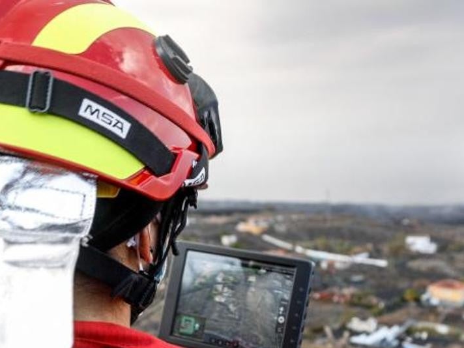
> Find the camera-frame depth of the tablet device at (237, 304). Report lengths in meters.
The camera is 1.376 m from the tablet device at (237, 304).
